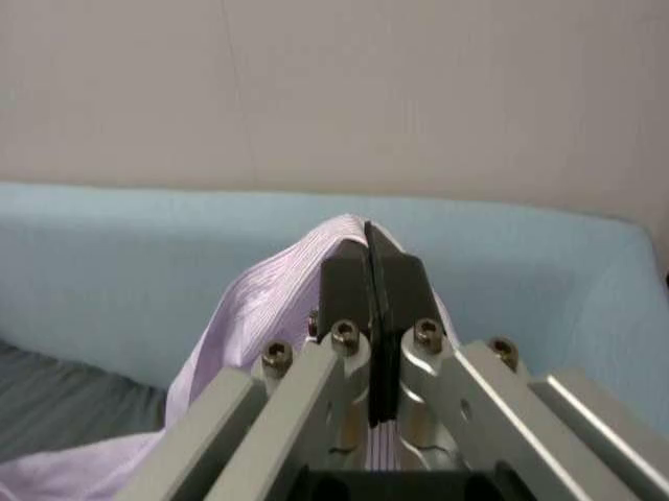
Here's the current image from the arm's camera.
As far as I can tell, point (150, 37) is 58.5 cm from the camera.
The z-distance from the camera to point (146, 54) is 60.0 cm.
Measured from the camera, the farther of point (421, 55) and point (259, 106) is point (259, 106).
Point (153, 42) is at a depth of 58.7 cm.
